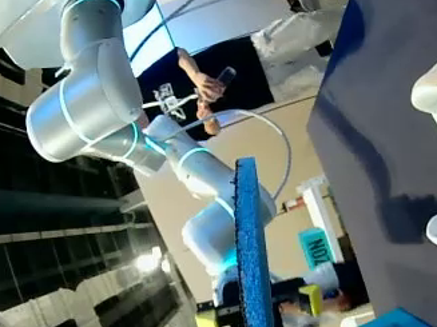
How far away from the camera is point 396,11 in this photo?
286mm

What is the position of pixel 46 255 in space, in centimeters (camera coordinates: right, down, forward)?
(-290.4, 129.3, 385.2)

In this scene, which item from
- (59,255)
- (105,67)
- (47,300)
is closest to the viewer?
(105,67)

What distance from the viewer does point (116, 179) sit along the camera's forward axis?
635.3cm

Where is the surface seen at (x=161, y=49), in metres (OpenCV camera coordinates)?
(-0.412, -0.788, 1.814)

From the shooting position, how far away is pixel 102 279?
15.686 ft

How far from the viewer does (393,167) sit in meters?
0.453

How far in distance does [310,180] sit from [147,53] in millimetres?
1407

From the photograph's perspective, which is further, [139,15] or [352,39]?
[139,15]

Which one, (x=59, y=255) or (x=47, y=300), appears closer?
(x=47, y=300)

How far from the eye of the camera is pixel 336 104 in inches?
25.44

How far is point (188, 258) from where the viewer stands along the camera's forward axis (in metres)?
2.273

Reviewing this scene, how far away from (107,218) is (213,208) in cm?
587.9

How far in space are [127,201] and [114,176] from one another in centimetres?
70.9

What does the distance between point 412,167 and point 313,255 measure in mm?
1423

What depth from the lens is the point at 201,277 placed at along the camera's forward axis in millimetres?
2268

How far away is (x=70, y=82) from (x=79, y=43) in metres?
0.089

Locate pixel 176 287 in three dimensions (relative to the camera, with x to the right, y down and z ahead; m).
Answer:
(-1.113, 2.918, 6.295)

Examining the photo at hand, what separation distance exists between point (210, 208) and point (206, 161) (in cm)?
10.3

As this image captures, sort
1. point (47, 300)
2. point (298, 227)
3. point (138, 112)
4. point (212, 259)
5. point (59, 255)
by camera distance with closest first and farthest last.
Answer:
point (138, 112), point (212, 259), point (298, 227), point (47, 300), point (59, 255)

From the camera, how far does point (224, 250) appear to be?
0.471 m

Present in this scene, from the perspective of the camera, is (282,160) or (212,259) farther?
(282,160)

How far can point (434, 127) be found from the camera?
296 millimetres
